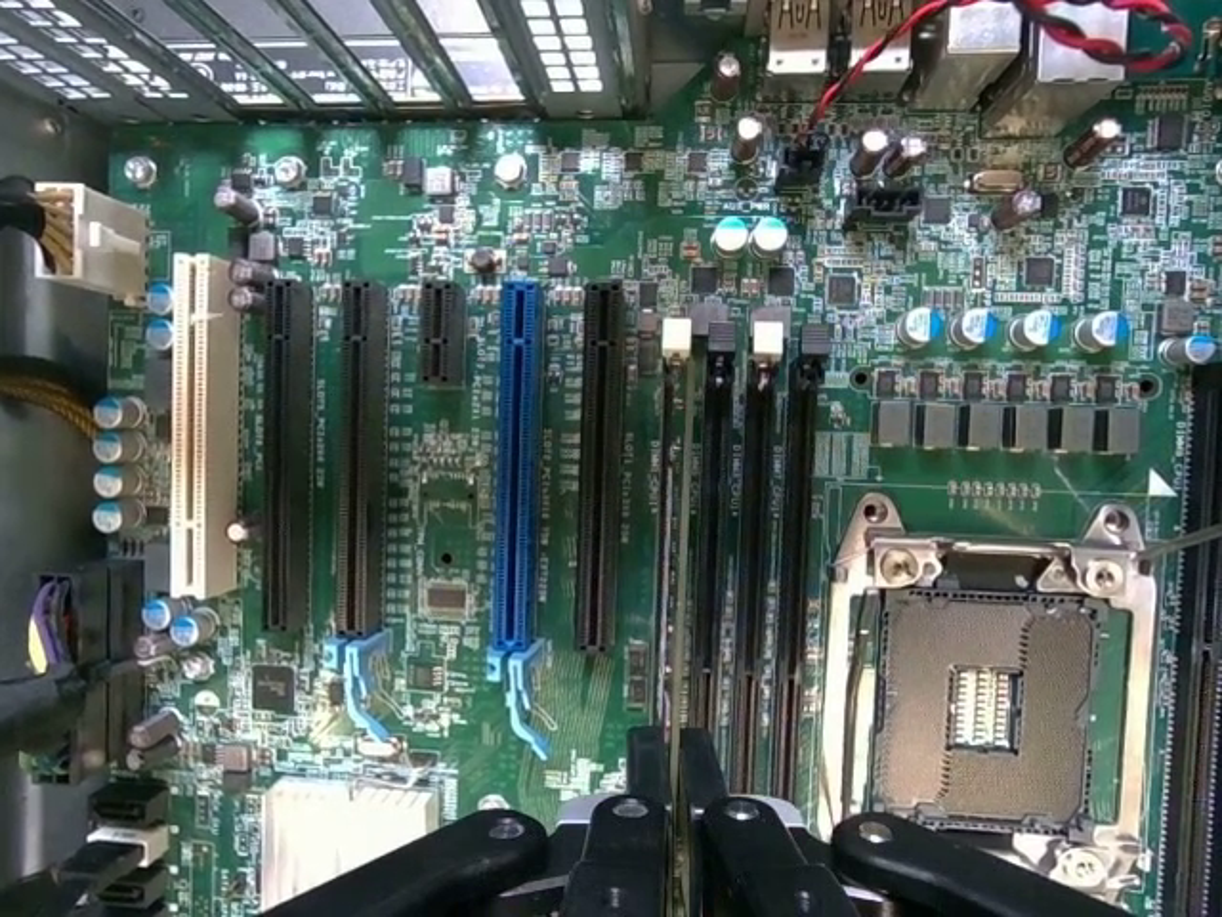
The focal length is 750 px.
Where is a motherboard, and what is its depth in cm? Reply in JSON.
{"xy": [548, 438], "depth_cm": 19.2}
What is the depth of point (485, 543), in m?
0.20
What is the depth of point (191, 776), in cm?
20.5
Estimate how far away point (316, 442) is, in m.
0.20
